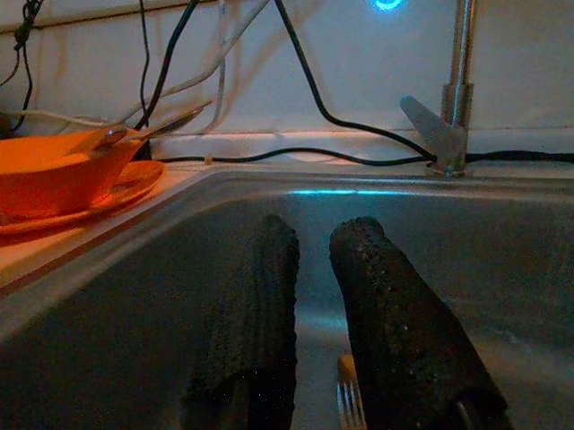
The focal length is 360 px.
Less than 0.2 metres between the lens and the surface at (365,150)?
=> no
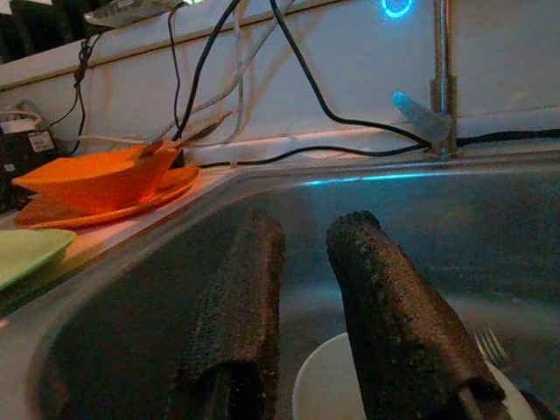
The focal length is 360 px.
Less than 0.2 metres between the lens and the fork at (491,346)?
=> no
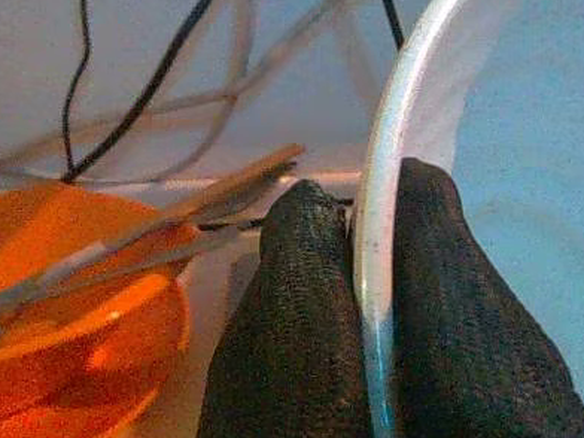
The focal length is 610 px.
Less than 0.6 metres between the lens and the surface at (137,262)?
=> yes
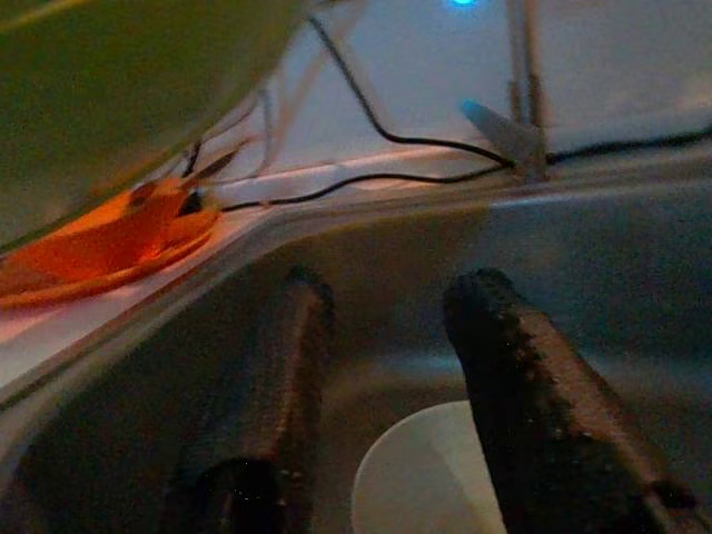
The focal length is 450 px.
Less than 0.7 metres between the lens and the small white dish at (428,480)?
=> yes
